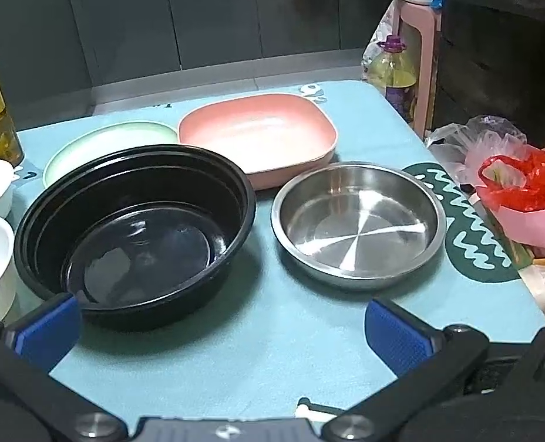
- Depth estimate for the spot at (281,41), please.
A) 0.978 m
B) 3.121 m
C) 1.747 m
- C
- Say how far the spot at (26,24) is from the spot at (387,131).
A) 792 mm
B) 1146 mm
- B
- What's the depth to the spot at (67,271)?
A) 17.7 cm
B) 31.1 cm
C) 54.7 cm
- B
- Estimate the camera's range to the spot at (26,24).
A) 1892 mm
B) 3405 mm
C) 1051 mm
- C
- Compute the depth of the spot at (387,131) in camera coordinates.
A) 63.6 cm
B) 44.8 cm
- B
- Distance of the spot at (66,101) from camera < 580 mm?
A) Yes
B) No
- B
